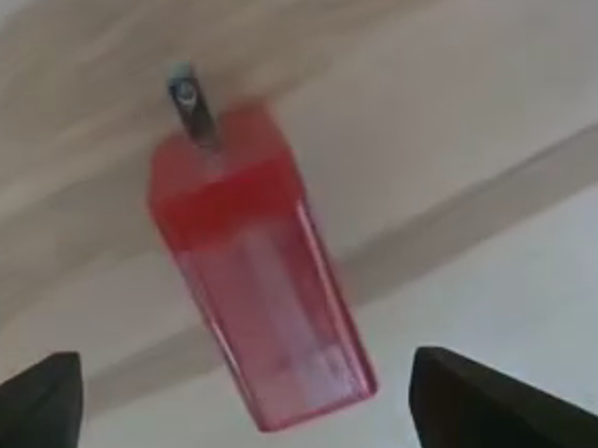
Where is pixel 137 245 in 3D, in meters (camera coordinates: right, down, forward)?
(-0.042, 0.005, 0.173)

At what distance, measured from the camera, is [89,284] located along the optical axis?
175mm

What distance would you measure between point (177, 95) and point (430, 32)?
0.061 meters

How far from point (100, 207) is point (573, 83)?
12.0 cm

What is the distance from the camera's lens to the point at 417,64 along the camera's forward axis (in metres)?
0.170

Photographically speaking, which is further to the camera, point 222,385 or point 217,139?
point 222,385

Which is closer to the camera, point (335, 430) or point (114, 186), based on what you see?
point (114, 186)

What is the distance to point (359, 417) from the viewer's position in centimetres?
20.5

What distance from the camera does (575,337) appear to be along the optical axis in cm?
20.7

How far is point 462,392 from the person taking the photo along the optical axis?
94 millimetres

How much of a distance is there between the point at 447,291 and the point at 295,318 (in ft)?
0.235

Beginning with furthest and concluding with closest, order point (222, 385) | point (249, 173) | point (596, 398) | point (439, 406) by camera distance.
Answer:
point (596, 398) → point (222, 385) → point (249, 173) → point (439, 406)

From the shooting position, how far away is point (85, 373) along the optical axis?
18.4 centimetres

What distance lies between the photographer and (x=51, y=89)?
15.5cm

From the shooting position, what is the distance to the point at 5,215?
164mm

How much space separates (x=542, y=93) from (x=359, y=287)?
6.6cm

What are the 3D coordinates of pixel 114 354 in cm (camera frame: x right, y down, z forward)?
(-5.2, 3.6, 18.4)

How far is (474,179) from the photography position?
183mm

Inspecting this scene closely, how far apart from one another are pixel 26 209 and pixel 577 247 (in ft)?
0.480

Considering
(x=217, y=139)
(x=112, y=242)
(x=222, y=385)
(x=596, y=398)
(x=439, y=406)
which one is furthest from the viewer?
(x=596, y=398)

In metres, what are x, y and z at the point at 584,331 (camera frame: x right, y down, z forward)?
(0.080, 0.031, 0.207)

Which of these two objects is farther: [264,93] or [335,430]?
[335,430]

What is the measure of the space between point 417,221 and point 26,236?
10.2 centimetres
